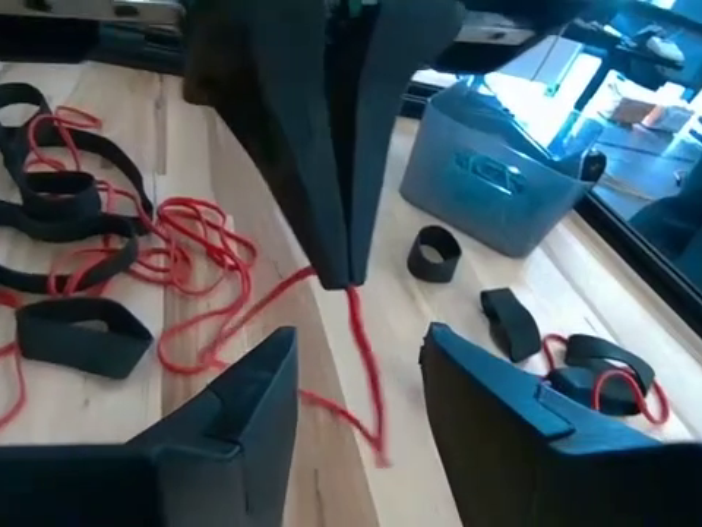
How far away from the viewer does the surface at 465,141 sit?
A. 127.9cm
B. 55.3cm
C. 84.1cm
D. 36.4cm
D
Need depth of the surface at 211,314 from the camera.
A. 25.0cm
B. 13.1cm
A
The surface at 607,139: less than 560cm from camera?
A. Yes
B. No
A
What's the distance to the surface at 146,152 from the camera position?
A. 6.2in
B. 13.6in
B
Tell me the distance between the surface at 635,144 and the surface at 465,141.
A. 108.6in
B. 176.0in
B
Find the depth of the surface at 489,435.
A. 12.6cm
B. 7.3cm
B
